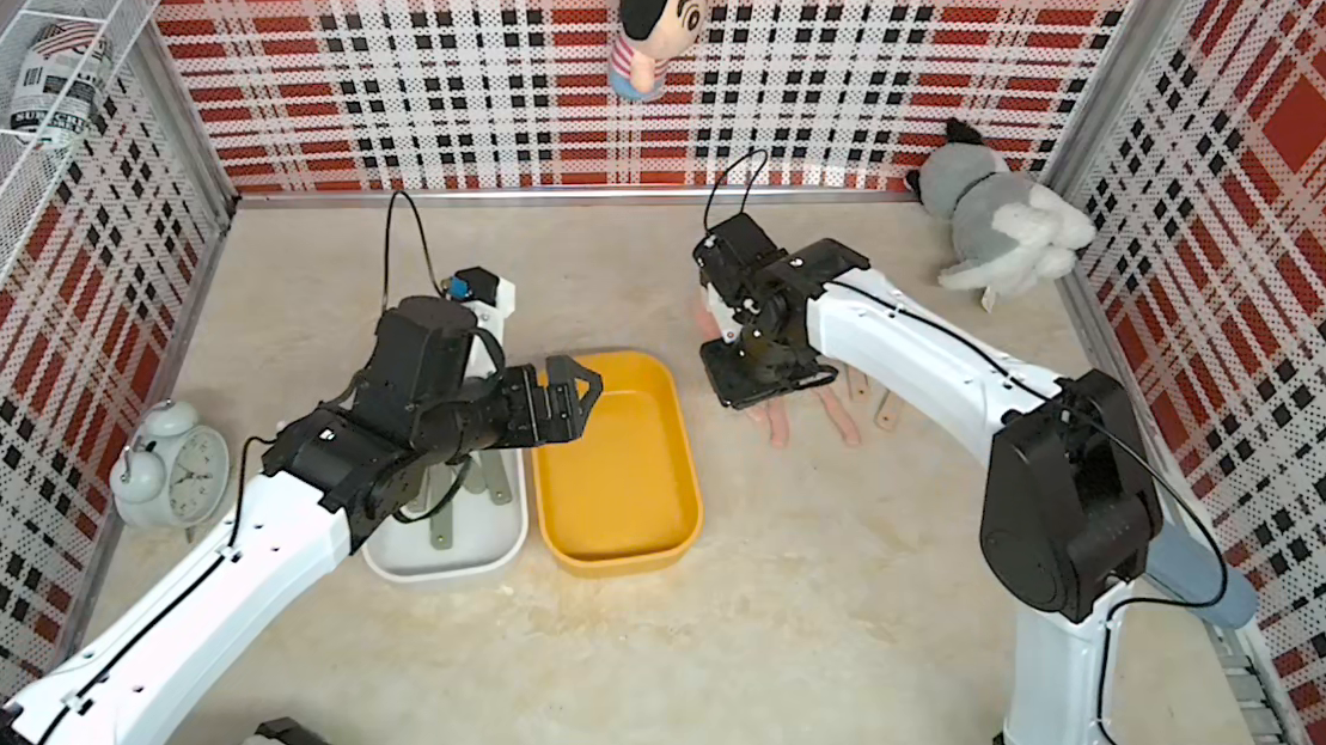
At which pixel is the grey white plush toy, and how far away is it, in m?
(1012, 233), 1.039 m
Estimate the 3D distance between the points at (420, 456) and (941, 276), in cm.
74.0
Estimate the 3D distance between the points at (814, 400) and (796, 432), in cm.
5.2
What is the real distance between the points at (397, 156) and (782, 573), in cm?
75.7
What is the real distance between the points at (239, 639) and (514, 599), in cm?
43.1
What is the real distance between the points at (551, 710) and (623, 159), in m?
0.74
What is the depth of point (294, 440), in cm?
55.6
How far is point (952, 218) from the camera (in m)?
1.13
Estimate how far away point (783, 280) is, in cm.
66.8
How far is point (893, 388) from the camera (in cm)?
61.3
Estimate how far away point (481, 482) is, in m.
0.96
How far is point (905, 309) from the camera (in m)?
0.62
